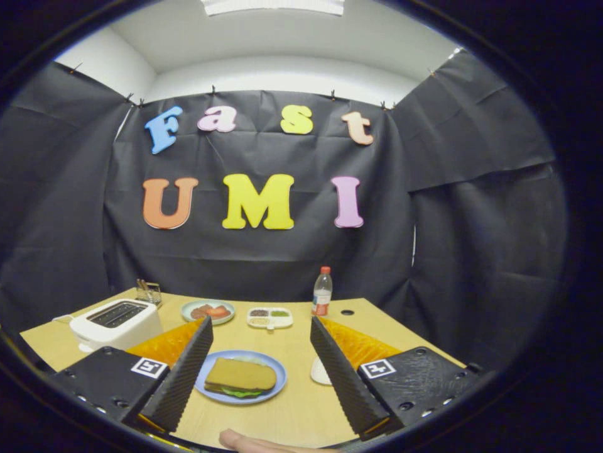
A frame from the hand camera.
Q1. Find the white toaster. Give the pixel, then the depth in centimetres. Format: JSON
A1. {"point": [117, 323], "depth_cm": 20.4}

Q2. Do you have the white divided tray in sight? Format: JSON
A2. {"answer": true}

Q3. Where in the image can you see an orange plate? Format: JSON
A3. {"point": null}

